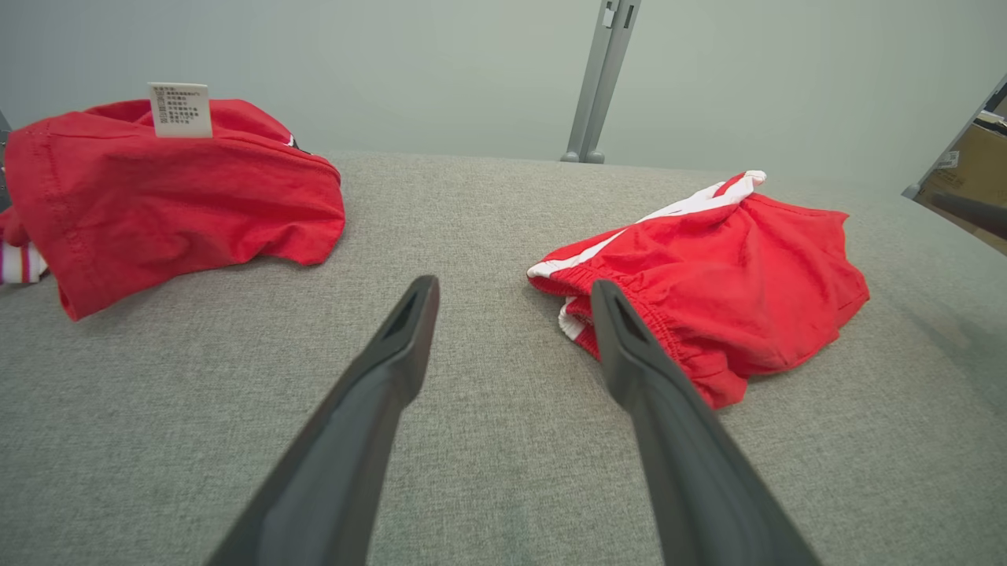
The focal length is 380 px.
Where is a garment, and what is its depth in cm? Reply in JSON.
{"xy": [174, 189], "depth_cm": 19.9}
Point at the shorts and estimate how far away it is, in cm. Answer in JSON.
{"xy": [708, 276], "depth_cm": 20.4}
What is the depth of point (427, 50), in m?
0.594
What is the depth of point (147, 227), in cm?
19.7
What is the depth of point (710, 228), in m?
0.303
